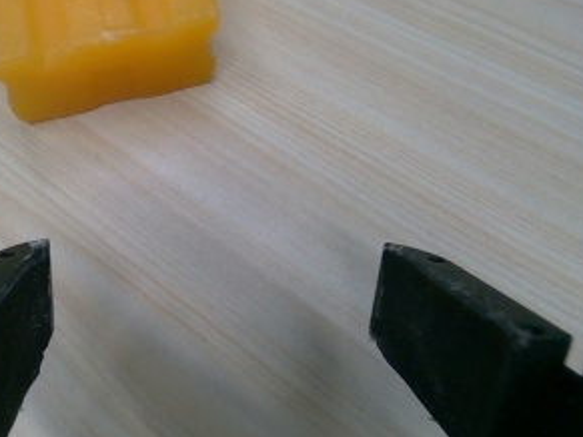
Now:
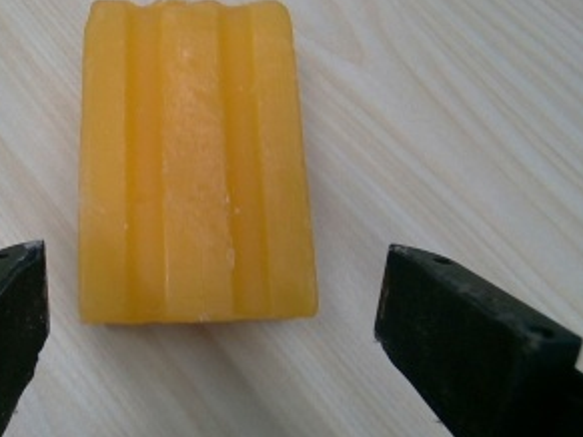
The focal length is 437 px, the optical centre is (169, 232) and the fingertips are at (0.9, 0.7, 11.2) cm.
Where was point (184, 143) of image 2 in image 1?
out of view
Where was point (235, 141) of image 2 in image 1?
out of view
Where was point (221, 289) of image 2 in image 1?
[121, 12]
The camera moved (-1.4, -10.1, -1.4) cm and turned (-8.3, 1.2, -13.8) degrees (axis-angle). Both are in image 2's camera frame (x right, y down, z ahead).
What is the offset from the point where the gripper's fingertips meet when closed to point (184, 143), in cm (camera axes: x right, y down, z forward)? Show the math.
Same point in image 1: out of view, so can't triangulate
Depth by eye ≈ 13.8 cm
Right of the camera = (x - centre x) × depth / focal length = (184 - 169) × 13.8 / 437 = 0.5 cm
Down from the camera = (y - centre y) × depth / focal length = (143 - 232) × 13.8 / 437 = -2.8 cm
From the fingertips = (right, down, depth) - fingertips = (0.5, -2.8, 13.8) - (0.9, 0.7, 11.2) = (-0.4, -3.5, 2.6) cm
Between the fingers? no
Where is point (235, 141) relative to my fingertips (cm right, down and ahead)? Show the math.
Same point in image 1: out of view, so can't triangulate
Depth by eye ≈ 13.9 cm
Right of the camera = (x - centre x) × depth / focal length = (235 - 169) × 13.9 / 437 = 2.1 cm
Down from the camera = (y - centre y) × depth / focal length = (141 - 232) × 13.9 / 437 = -2.9 cm
From the fingertips = (right, down, depth) - fingertips = (2.1, -2.9, 13.9) - (0.9, 0.7, 11.2) = (1.2, -3.6, 2.7) cm
Between the fingers? no
